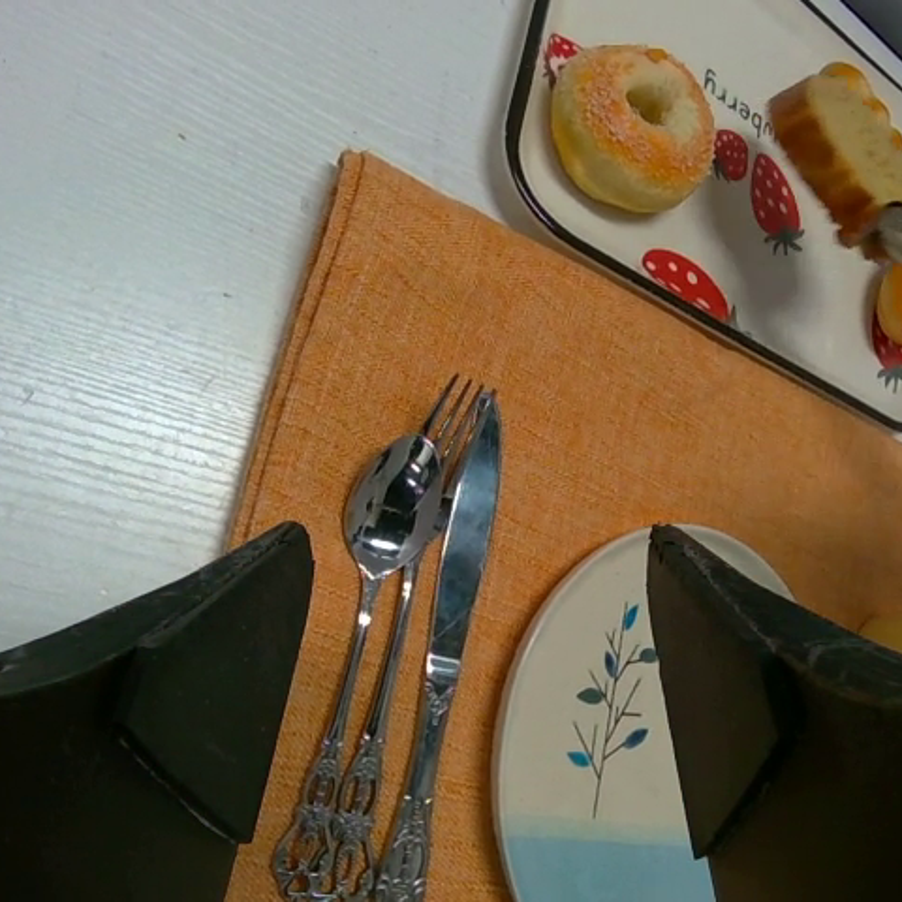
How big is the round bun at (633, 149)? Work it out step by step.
Real size ≈ 7.8 cm
Edge pixels: (633, 46), (633, 211)
Size in the image = 211 - 46 = 165 px
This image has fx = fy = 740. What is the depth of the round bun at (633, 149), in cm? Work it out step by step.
Distance = focal length × real size / size in the image = 740 × 7.8 / 165 = 35.0 cm
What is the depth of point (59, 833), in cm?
6.7
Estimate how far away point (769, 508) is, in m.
0.404
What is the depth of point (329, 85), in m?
0.306
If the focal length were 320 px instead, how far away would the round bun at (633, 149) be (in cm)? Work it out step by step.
Distance = focal length × real size / size in the image = 320 × 7.8 / 165 = 15.1 cm
